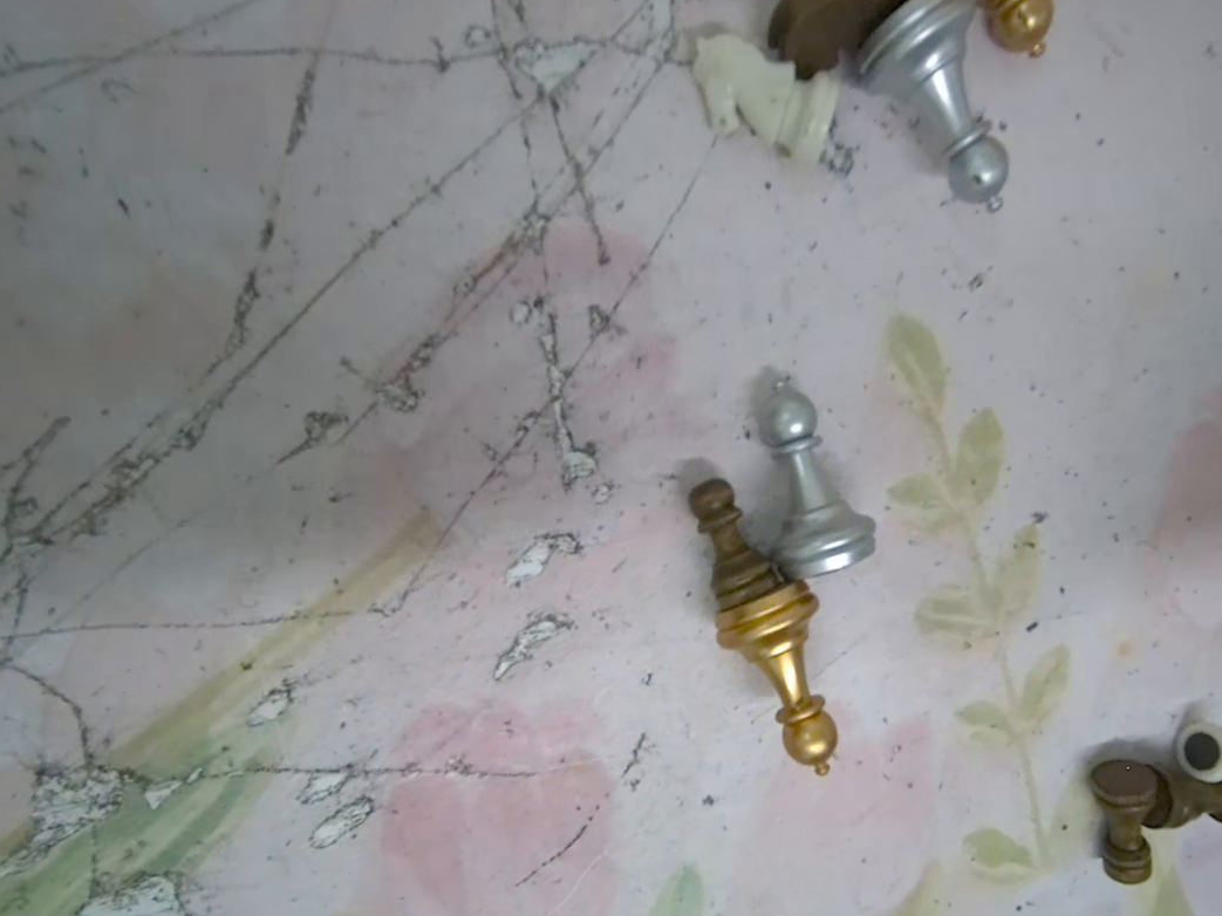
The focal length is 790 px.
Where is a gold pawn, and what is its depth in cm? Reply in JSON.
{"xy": [767, 607], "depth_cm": 17.5}
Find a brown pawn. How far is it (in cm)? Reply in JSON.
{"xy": [838, 6], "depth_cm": 16.1}
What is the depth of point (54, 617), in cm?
16.0
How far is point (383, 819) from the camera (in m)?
0.184
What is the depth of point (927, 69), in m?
0.164
